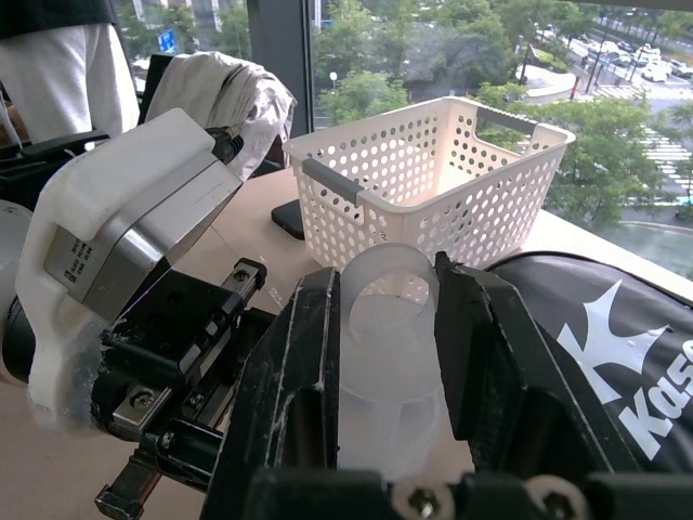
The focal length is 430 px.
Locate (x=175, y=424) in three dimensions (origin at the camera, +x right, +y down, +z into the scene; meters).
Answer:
(-0.050, 0.050, 0.128)

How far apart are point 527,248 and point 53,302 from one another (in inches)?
17.81

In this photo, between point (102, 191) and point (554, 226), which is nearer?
point (102, 191)

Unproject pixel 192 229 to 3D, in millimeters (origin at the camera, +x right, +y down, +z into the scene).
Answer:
(-37, -8, 106)

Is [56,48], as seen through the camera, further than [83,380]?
Yes

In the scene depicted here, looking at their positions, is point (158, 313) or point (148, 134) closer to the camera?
point (148, 134)

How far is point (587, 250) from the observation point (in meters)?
0.469

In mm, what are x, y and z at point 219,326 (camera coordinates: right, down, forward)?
(-42, 23, 145)

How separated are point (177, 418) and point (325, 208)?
0.870 feet

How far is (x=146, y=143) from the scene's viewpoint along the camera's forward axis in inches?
4.04

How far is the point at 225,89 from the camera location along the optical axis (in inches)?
31.93

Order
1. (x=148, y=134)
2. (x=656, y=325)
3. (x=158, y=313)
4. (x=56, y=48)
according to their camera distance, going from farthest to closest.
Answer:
(x=56, y=48) > (x=656, y=325) > (x=158, y=313) > (x=148, y=134)

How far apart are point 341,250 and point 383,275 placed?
0.281 metres

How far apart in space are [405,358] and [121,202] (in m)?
0.076

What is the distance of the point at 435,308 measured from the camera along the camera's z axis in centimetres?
10.2

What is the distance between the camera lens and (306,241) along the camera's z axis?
43.1cm

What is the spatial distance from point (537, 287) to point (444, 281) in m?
0.342

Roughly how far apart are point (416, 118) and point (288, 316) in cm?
43.6

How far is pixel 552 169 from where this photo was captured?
16.28 inches

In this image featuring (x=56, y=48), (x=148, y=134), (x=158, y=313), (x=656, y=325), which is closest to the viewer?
(x=148, y=134)

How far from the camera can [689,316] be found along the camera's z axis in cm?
35.1

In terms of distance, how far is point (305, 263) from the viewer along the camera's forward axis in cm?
42.7

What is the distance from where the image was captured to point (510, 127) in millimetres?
449
